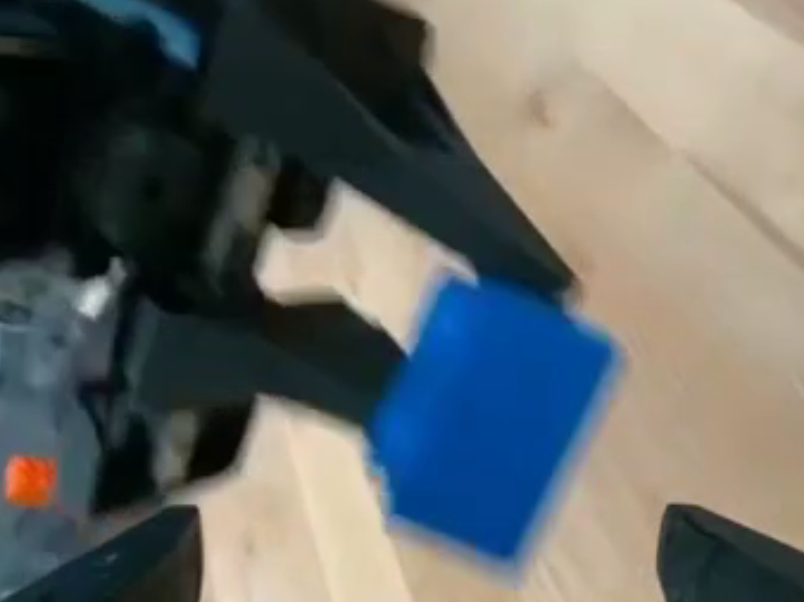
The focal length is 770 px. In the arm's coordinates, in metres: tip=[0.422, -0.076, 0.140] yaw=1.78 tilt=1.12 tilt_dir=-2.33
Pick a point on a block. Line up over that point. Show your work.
Block: pixel (493, 415)
Where the gripper would land: (501, 568)
Gap right in the picture ≈ 0.007 m
Gap up in the picture ≈ 0.021 m
Picture right, in the arm's axes = (cos(yaw), sin(yaw)) = (cos(1.78), sin(1.78)) = (-0.208, 0.978)
Picture up, in the arm's axes = (-sin(yaw), cos(yaw)) = (-0.978, -0.208)
Move = gap right * picture right + gap up * picture up = 0.007 * (-0.208, 0.978) + 0.021 * (-0.978, -0.208) = (-0.022, 0.002) m
Target = tip + move = (0.422, -0.076) + (-0.022, 0.002) = (0.400, -0.074) m
Length of the move = sqrt((-0.022)^2 + 0.002^2) = 0.022 m
Lined up before the move (within 0.02 m)? 0.022 >= 0.02, so no
